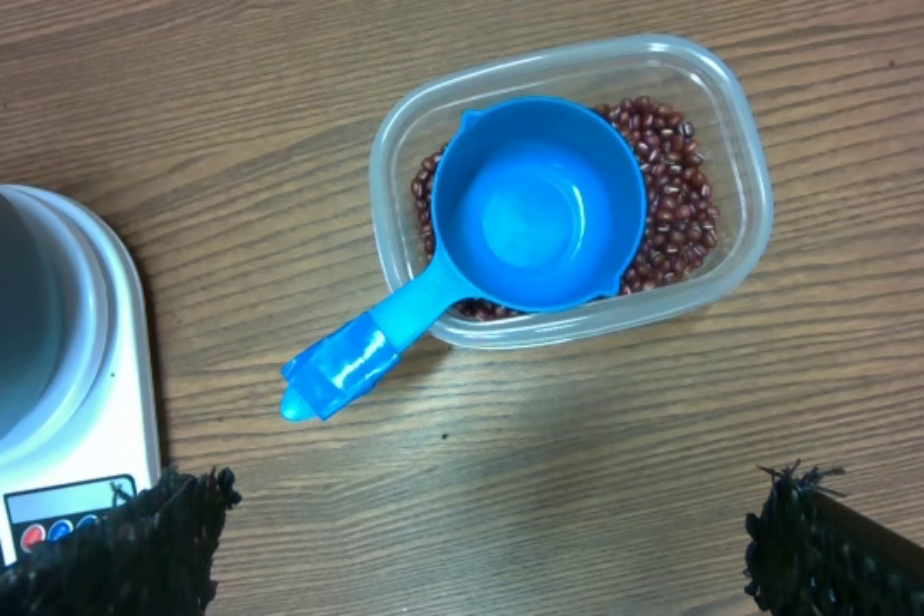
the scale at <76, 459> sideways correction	Left 21.2 centimetres
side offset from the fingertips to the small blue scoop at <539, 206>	Right 2.0 centimetres
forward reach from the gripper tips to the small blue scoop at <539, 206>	18.7 centimetres
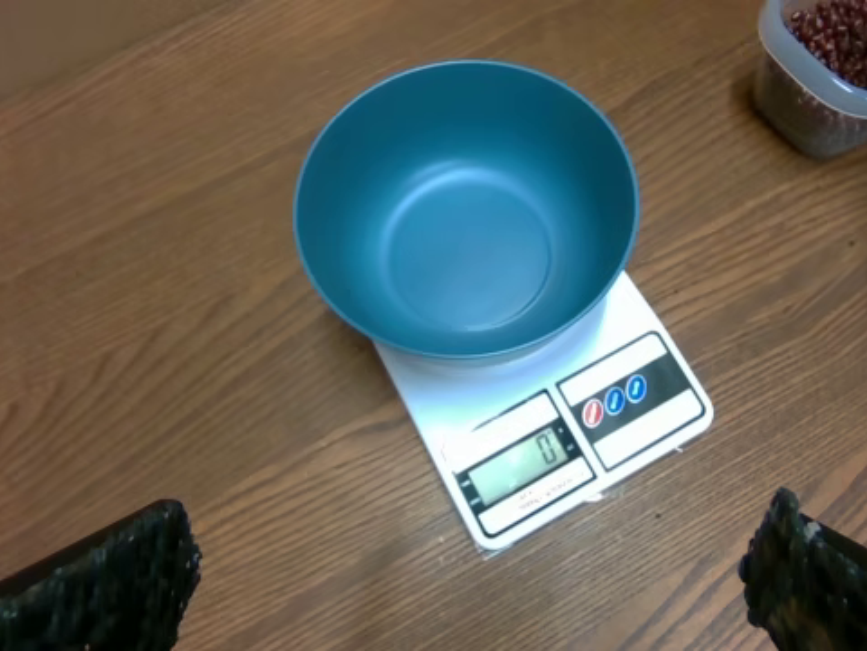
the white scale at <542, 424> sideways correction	Right 3.4 centimetres
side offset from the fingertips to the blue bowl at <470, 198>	Left 0.7 centimetres
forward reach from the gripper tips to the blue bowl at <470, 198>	28.2 centimetres
